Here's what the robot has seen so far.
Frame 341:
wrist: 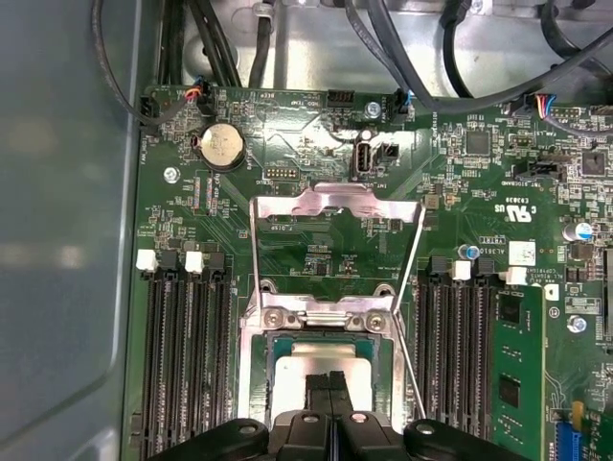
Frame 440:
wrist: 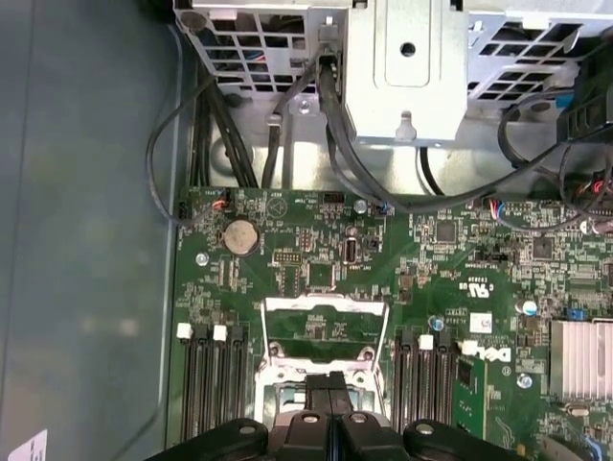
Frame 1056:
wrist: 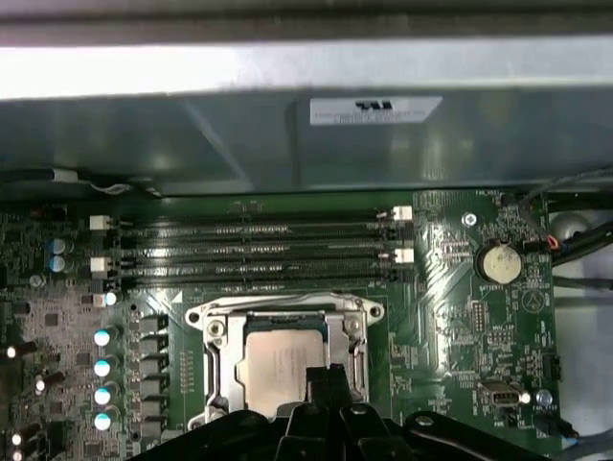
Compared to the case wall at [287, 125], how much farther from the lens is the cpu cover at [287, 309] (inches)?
4
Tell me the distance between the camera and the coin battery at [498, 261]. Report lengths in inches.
8
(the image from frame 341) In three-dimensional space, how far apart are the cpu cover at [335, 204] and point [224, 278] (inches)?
3
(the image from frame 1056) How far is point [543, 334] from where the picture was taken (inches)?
8
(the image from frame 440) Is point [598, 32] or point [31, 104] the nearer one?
point [31, 104]
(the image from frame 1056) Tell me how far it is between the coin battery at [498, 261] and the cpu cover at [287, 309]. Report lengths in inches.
4
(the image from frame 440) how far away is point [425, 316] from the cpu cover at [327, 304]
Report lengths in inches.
2
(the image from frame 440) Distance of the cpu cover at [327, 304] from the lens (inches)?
9
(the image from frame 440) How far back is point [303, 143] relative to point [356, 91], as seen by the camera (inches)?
4
